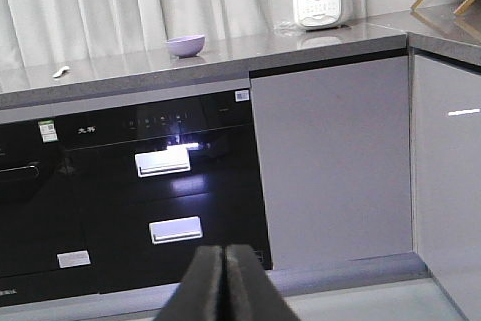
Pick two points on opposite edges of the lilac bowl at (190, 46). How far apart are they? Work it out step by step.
True size: about 11.9 cm
Endpoints: (168, 50), (204, 44)
Size in pixels = sqrt((204 - 168)^2 + (50 - 44)^2) = 36 px
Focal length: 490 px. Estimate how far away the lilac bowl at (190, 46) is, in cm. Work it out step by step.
Depth = focal length * true size / size in pixels = 490 * 11.9 / 36 = 162.0 cm
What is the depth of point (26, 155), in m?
1.505
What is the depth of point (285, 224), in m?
1.605
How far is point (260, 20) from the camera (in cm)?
199.2
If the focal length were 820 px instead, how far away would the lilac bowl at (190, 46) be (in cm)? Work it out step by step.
Depth = focal length * true size / size in pixels = 820 * 11.9 / 36 = 271.1 cm
